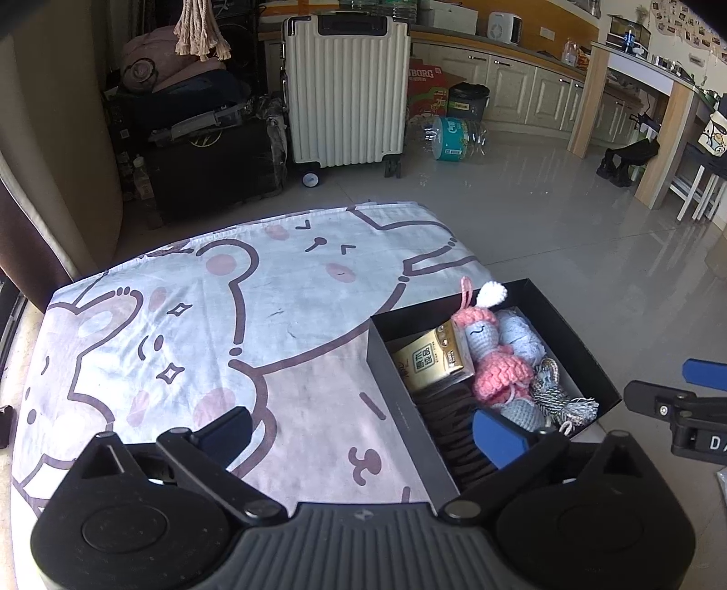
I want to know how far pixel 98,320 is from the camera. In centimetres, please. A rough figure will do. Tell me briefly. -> The distance between the lens and pixel 98,320 is 39 cm.
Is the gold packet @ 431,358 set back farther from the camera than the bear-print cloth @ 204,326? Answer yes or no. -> No.
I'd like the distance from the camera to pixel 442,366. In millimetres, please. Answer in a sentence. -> Seen from the camera, pixel 442,366 lies at a depth of 284 mm.
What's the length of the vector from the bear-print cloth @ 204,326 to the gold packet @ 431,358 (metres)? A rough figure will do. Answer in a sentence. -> The direct distance between the bear-print cloth @ 204,326 and the gold packet @ 431,358 works out to 0.27 m.
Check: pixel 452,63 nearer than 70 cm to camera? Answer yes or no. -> No.
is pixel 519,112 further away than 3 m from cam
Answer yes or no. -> No.
